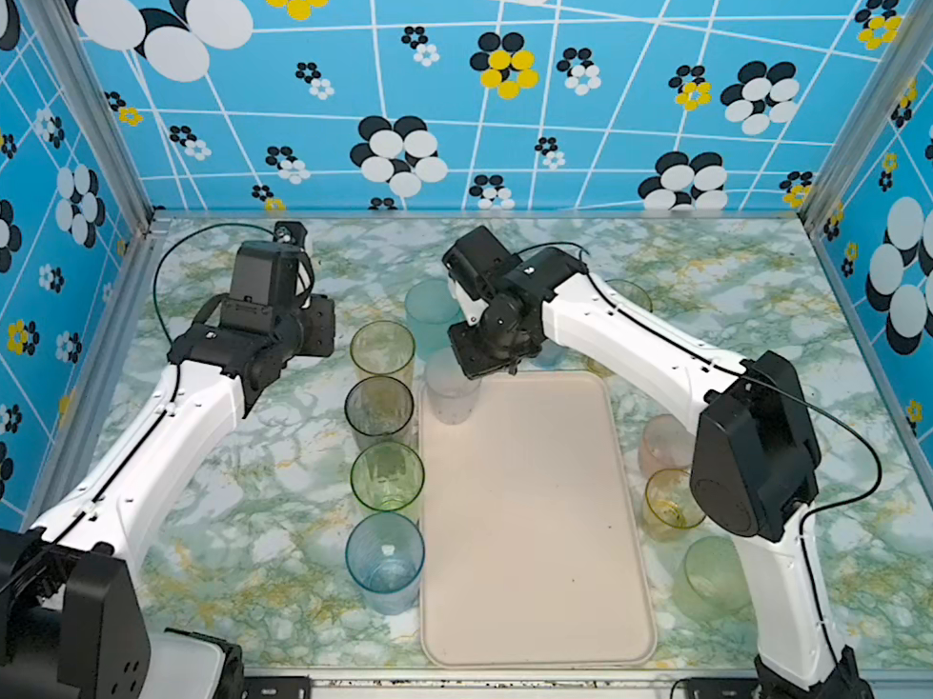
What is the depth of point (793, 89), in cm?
107.6
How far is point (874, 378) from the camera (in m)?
1.06
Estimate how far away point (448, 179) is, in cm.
123.1
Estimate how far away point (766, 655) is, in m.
0.66
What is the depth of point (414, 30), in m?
1.01
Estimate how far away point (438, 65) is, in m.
1.05
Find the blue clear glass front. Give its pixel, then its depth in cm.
(384, 561), 85.5 cm
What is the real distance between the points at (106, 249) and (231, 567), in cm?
58.8
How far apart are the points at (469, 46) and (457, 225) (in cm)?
31.3
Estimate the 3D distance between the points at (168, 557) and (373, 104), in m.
0.70
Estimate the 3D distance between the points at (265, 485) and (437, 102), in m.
0.62
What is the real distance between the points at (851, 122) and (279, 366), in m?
0.98
